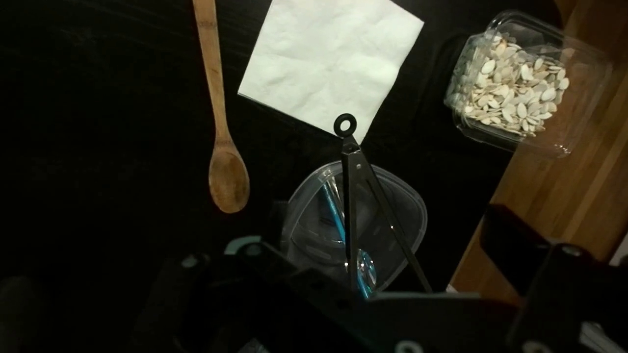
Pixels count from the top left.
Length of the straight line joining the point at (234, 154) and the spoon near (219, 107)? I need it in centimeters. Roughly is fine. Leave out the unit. 6
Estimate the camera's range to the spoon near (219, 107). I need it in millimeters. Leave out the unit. 398
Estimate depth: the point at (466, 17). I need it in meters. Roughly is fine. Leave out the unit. 0.44
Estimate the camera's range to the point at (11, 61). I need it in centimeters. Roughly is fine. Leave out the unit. 35
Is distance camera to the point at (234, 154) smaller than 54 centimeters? Yes.
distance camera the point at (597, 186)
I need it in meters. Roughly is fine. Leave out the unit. 1.55
